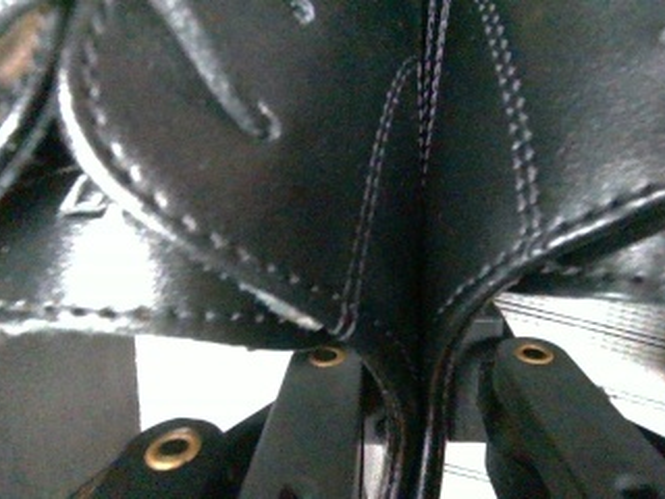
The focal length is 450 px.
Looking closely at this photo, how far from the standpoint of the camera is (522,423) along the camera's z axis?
6.1 centimetres

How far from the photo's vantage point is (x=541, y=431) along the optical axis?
56mm

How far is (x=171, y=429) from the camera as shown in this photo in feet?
0.207

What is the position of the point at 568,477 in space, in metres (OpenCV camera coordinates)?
(0.027, 0.026, 0.049)

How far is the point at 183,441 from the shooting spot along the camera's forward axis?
0.205 ft

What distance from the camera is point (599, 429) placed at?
2.13 inches

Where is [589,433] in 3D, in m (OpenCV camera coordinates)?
(0.032, 0.023, 0.053)

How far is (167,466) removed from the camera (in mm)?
57

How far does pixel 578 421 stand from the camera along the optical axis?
56mm

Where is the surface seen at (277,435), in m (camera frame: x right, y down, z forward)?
(-0.007, 0.024, 0.058)

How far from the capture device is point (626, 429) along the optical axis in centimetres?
5.3

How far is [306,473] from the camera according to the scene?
0.170ft
